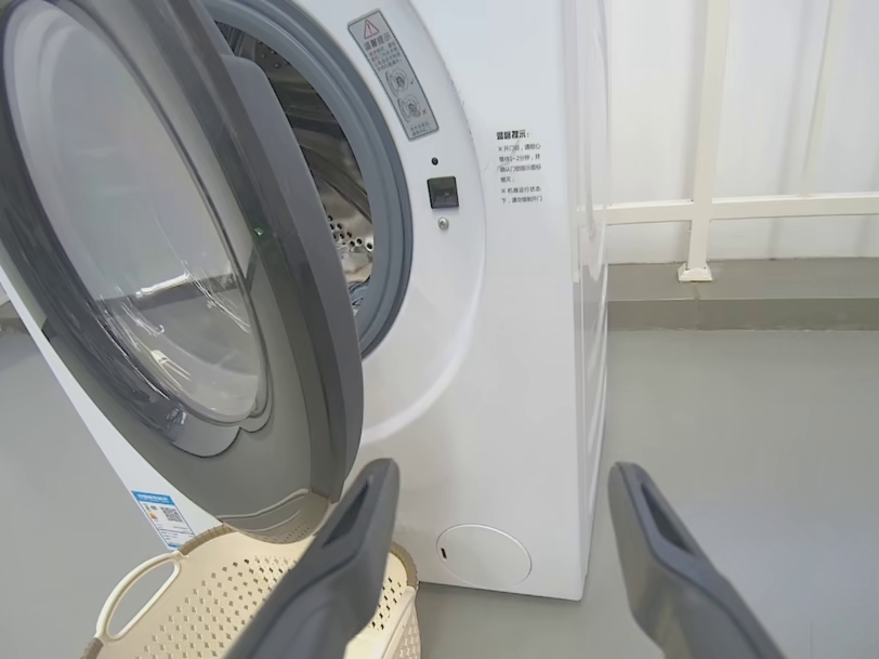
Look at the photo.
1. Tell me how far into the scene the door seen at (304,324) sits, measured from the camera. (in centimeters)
24.1 centimeters
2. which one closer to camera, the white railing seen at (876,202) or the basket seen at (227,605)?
the basket
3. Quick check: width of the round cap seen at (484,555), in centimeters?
10.0 centimeters
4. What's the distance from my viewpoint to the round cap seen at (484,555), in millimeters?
557 millimeters
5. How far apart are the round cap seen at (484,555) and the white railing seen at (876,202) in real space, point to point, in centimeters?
103.4 centimeters
